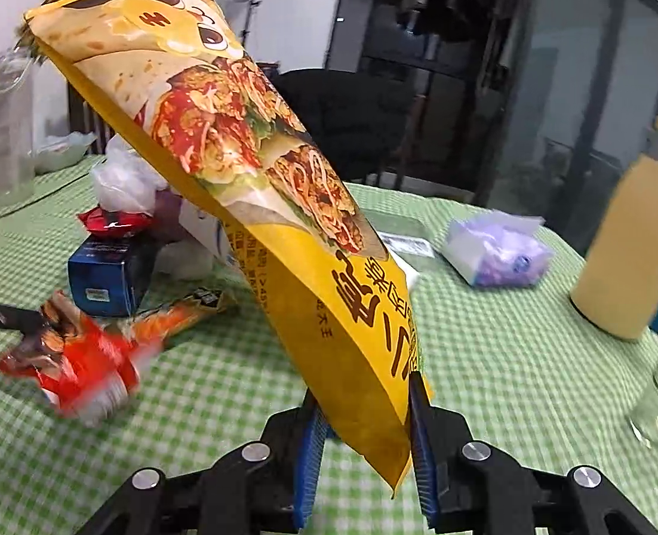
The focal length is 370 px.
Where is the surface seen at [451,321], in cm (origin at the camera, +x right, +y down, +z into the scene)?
(12.7, 5.6, 36.8)

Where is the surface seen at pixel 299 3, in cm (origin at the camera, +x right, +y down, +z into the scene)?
(-19.2, -138.2, 156.3)

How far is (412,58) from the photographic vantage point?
121.42 inches

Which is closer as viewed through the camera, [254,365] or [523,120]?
[254,365]

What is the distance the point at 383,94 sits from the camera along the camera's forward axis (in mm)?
1094

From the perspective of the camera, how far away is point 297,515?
6.1 centimetres

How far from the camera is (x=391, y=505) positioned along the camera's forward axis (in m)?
0.185

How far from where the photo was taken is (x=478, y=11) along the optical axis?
2364mm

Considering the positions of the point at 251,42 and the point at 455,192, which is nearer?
the point at 251,42

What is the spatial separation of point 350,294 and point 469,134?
11.897 feet

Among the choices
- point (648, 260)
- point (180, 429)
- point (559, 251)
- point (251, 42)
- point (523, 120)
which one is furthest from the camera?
point (523, 120)

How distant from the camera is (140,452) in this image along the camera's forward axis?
0.190 m

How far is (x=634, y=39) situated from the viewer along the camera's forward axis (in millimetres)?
1401

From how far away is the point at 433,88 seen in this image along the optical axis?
10.471ft

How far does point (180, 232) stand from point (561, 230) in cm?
250.0

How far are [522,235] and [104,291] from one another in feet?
1.612

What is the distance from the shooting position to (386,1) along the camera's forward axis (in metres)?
2.818

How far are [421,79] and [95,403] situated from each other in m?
3.686

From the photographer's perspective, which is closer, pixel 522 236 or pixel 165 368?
pixel 165 368

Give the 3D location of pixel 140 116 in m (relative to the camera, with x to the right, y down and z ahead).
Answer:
(-0.042, -0.034, 0.069)

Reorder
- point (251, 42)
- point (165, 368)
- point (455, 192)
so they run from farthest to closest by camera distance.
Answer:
point (455, 192) → point (251, 42) → point (165, 368)

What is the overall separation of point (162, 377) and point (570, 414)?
0.346m

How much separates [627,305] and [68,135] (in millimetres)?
1199
